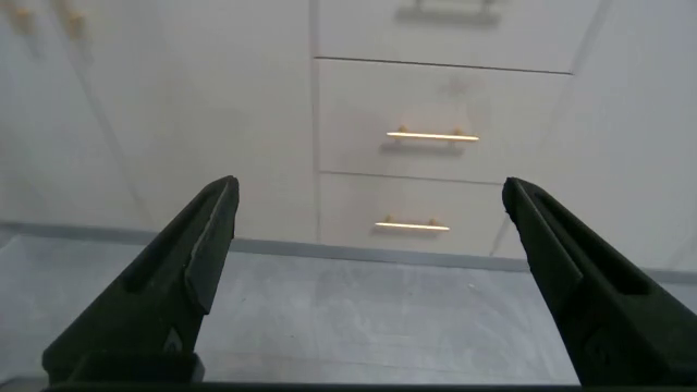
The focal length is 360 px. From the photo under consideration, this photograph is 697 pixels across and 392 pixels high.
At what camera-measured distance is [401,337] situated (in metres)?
0.78

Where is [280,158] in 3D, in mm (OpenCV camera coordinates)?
(-133, -70, 720)

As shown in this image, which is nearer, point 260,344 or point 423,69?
point 423,69

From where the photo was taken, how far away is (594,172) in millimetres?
701

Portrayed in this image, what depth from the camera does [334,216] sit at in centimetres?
82.5

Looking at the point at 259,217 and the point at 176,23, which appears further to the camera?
the point at 259,217

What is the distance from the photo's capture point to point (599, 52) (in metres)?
0.55

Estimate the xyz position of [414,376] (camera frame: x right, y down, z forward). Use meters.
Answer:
(0.138, 0.371, 0.717)

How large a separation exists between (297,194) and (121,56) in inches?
15.87

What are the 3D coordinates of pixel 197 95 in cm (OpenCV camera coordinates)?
(-26.5, -17.5, 63.5)

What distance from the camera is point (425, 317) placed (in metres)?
0.81

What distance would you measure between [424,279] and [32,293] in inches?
37.25

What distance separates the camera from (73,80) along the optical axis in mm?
628

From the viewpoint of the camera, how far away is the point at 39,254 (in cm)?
92.7

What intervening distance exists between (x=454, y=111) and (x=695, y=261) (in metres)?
0.81

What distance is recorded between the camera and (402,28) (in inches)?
21.25

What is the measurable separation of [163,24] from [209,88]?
11.6cm

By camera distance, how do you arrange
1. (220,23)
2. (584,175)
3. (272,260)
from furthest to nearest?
(272,260)
(584,175)
(220,23)

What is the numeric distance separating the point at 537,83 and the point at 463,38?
153 millimetres

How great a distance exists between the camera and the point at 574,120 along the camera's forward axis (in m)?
0.63

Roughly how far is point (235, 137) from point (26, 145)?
457 mm

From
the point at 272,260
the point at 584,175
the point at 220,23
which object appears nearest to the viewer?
the point at 220,23

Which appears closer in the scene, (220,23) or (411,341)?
(220,23)
